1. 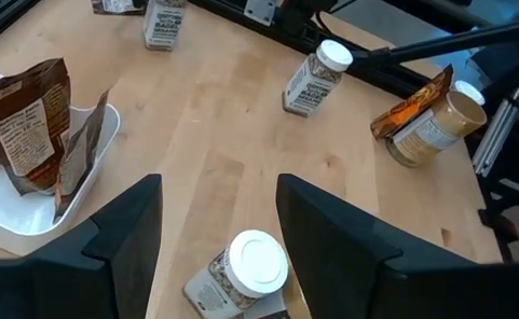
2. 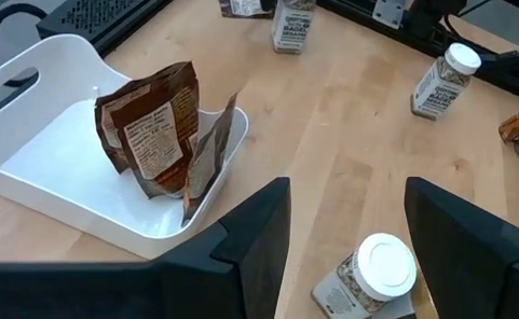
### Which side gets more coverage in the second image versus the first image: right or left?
left

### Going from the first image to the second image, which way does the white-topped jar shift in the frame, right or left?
right

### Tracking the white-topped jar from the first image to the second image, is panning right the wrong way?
no

